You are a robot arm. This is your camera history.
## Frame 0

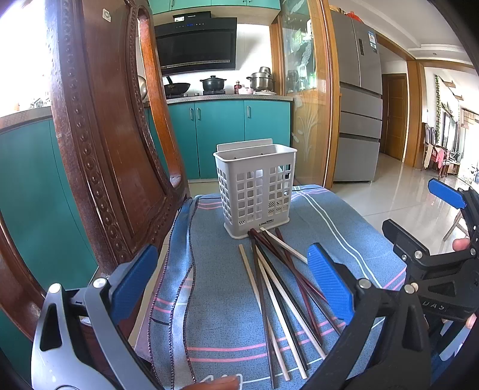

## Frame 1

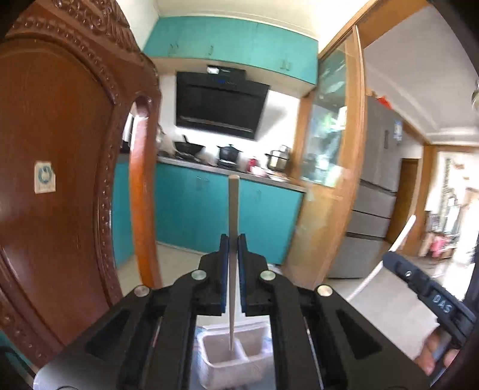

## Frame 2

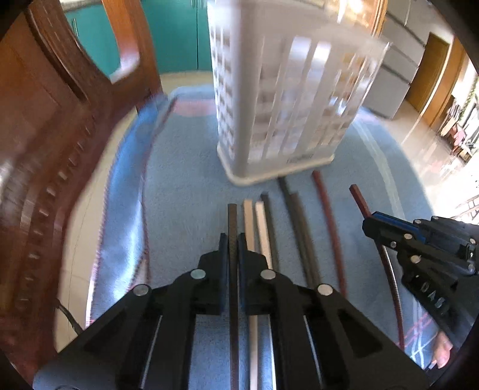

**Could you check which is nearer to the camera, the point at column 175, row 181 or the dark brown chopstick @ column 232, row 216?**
the dark brown chopstick @ column 232, row 216

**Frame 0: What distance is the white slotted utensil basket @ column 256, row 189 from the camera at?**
approximately 30.0 cm

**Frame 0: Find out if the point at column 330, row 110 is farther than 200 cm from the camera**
no

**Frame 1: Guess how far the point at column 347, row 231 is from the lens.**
approximately 131.7 cm

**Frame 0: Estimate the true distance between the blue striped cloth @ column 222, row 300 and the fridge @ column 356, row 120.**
approximately 175.2 cm

